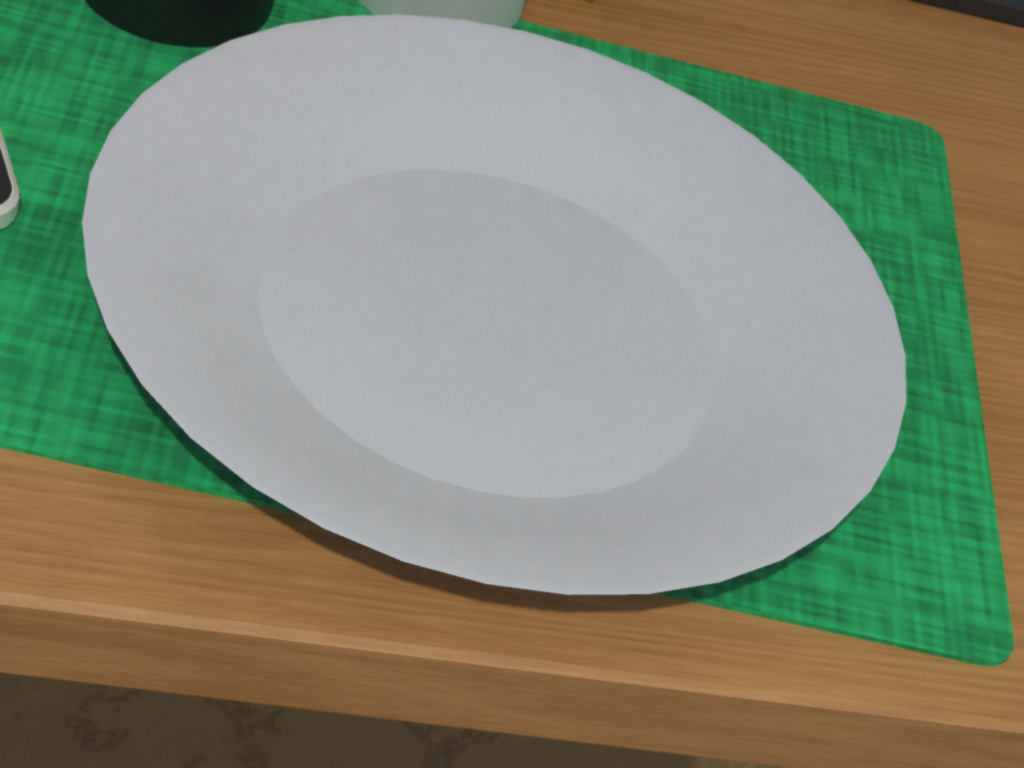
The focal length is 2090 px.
[request] Please tell me the depth of the plate @ x=494, y=304 as seen from the camera. Measure in millimeters.
[reply] The plate @ x=494, y=304 has a depth from the camera of 561 mm.
[request] How far away from the viewer does the spot at pixel x=613, y=434 sit, in millimeters?
[reply] From where the picture was taken, the spot at pixel x=613, y=434 is about 537 mm away.
[request] what is distance of the spot at pixel x=744, y=383 to the camera
Measure in millimeters.
[reply] The distance from the camera to the spot at pixel x=744, y=383 is 559 mm.
[request] Estimate the real-world distance between the spot at pixel x=291, y=376 and the plate @ x=494, y=304. Measure in millimeters.
[reply] Measured point to point, the spot at pixel x=291, y=376 and the plate @ x=494, y=304 are 67 mm apart.
